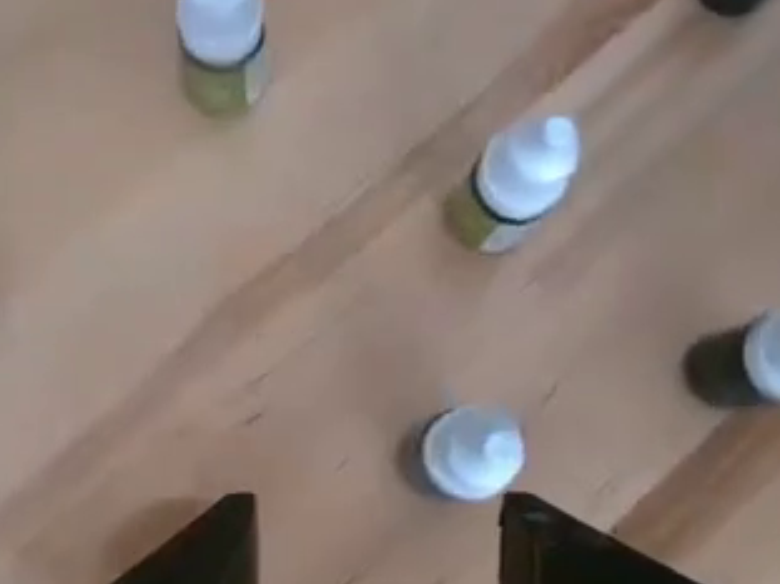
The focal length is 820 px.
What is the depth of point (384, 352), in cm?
19.0
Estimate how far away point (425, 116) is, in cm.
19.8
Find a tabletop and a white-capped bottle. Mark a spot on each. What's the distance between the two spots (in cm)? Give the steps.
Tabletop: at (121, 409), depth ~ 18.4 cm
White-capped bottle: at (472, 454), depth ~ 14.6 cm
Offset across the image ~ 7.2 cm
Depth offset = 18.4 - 14.6 = 3.8 cm
Total distance = sqrt(offset across the image**2 + depth offset**2) = sqrt(7.2**2 + 3.8**2) = 8.1 cm
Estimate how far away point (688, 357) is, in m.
0.194
